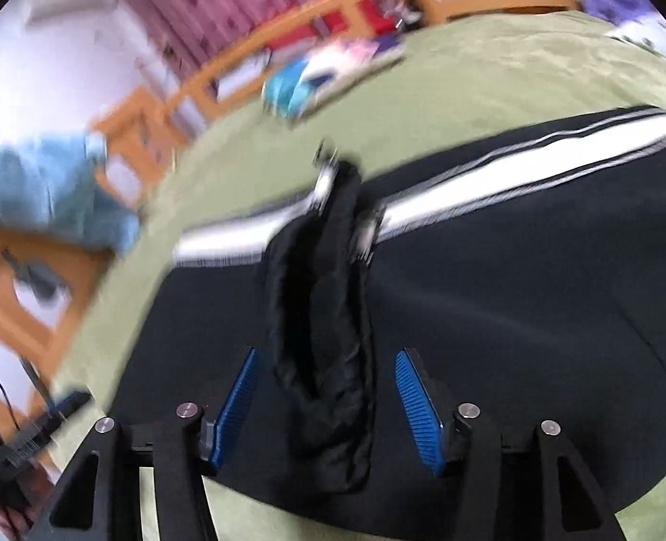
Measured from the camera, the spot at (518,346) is 4 in away.
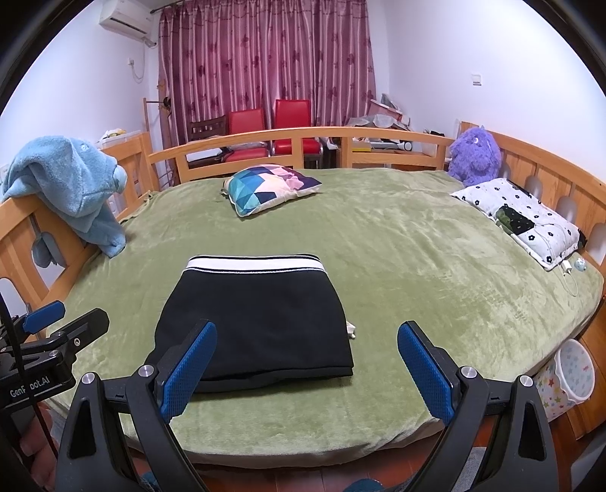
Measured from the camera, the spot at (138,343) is 14 in away.
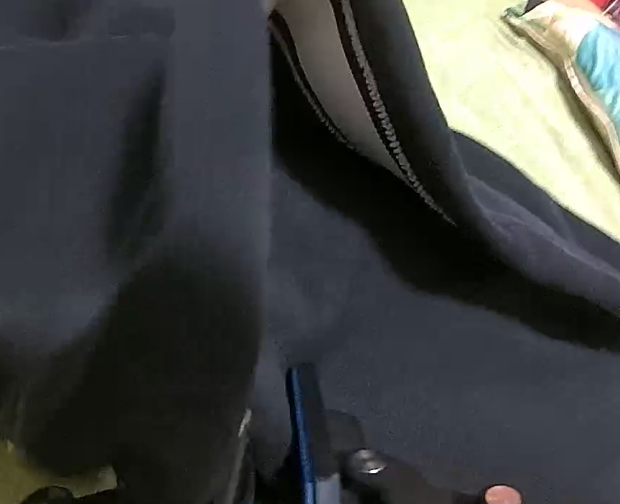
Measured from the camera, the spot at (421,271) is 7 in away.
